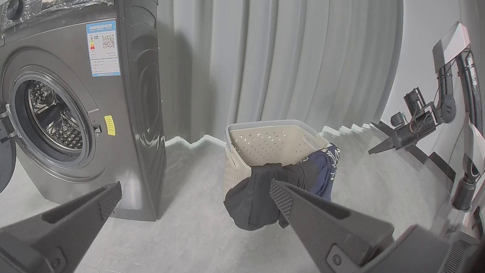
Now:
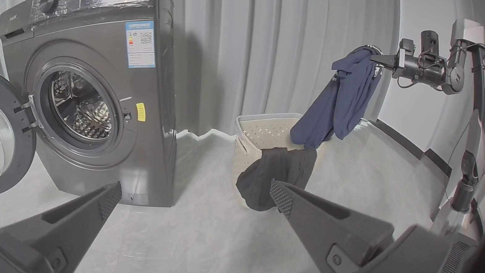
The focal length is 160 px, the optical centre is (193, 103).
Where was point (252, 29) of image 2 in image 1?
[246, 27]
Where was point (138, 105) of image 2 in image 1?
[107, 118]
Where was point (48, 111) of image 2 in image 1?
[26, 120]
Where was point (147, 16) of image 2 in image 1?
[109, 15]
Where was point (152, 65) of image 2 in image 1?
[117, 72]
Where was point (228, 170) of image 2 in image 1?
[220, 181]
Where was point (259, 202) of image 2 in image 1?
[249, 222]
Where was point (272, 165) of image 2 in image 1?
[263, 184]
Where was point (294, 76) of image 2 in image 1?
[293, 78]
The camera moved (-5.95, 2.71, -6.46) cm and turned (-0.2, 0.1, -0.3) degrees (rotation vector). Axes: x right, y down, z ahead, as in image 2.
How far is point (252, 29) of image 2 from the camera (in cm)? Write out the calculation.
Match in image 1: (246, 27)
Lens distortion: too large to triangulate
Estimated depth ~ 89.1 cm
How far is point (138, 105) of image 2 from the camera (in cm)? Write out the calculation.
Match in image 1: (107, 118)
Lens distortion: too large to triangulate
Estimated depth ~ 41.4 cm
